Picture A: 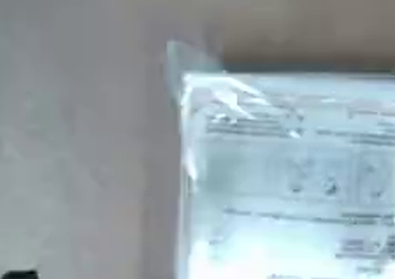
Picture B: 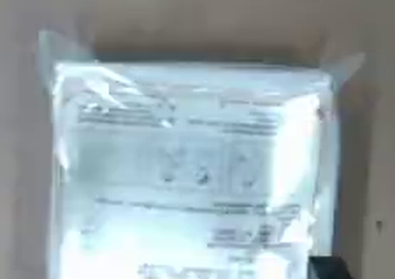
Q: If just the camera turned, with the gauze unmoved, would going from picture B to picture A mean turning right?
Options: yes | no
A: no
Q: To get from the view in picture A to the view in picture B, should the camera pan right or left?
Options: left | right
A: right
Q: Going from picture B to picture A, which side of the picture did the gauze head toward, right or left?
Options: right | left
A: right
